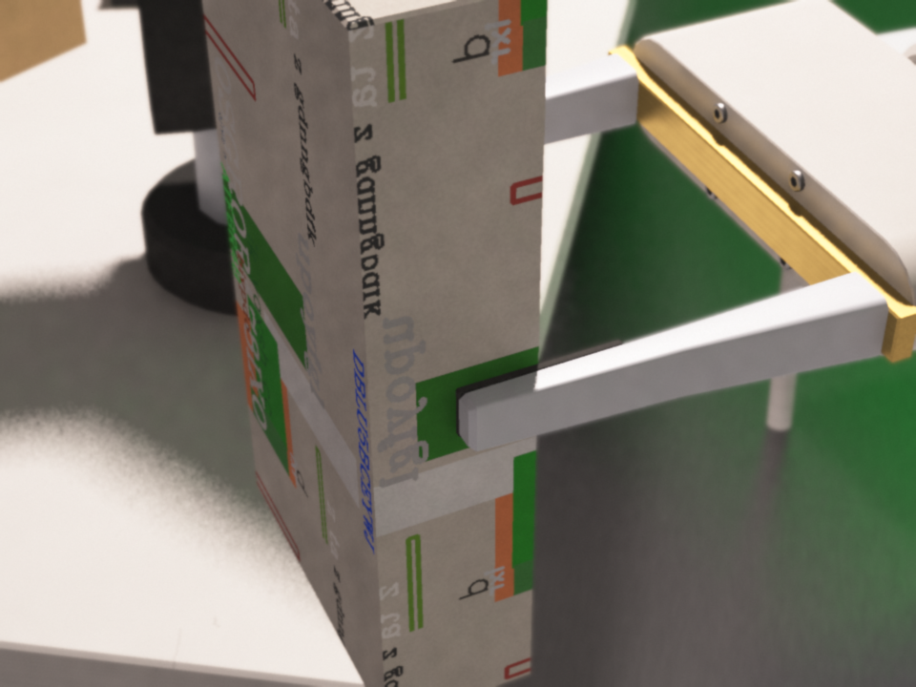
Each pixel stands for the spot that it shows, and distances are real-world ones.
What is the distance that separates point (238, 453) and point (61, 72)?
46.9 centimetres

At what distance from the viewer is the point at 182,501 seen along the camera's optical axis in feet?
2.32

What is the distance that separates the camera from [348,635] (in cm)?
41.1

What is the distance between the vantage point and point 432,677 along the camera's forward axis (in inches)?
15.60

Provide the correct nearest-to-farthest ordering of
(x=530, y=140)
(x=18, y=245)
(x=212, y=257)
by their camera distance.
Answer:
(x=530, y=140)
(x=212, y=257)
(x=18, y=245)

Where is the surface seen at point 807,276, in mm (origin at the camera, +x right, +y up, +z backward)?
(81, 16, -391)

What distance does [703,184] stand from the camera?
0.44 m

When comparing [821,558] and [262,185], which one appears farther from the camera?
[821,558]

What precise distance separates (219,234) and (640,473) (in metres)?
1.14

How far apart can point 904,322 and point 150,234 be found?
54.7 centimetres

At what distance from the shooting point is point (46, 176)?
977 mm

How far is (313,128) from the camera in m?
0.32

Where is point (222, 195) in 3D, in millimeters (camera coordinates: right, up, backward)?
(-117, 74, -838)

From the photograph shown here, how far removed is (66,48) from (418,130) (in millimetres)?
889

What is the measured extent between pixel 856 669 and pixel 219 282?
1011 mm

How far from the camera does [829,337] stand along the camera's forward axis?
36.4cm

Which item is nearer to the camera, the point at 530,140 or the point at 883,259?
the point at 530,140

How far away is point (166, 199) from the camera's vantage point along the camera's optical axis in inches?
34.30

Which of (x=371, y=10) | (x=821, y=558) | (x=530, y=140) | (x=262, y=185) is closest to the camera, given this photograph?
(x=371, y=10)

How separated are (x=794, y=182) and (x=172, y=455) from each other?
0.41 m

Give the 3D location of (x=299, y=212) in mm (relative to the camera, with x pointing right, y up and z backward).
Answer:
(-33, 27, -347)

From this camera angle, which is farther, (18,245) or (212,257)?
(18,245)

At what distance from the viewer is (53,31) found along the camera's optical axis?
112.6cm
